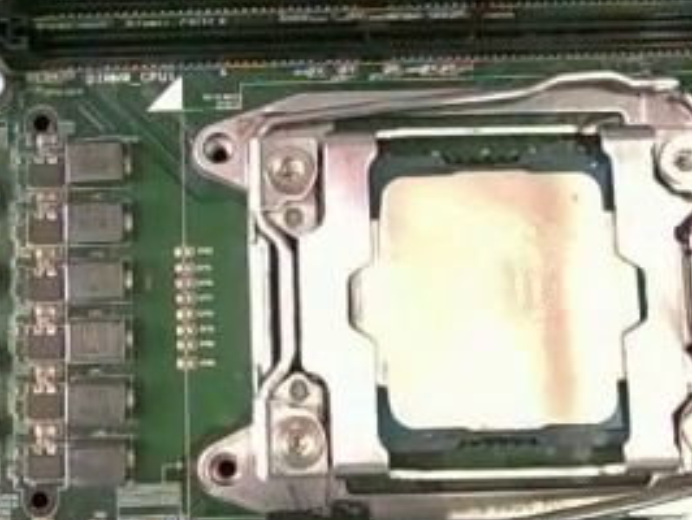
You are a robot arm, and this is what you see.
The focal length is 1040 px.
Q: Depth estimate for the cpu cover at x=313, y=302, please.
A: 17.8 cm.
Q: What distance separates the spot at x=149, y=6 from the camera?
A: 18.2 cm.
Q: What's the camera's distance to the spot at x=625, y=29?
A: 18.9 cm.
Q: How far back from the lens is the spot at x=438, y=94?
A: 18.5 cm.
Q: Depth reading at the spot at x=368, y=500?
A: 18.3 cm.
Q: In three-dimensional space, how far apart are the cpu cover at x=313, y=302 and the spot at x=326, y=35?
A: 4.8 cm.
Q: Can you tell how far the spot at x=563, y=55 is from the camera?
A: 19.0 cm.
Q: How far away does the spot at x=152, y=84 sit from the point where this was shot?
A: 18.4 cm.
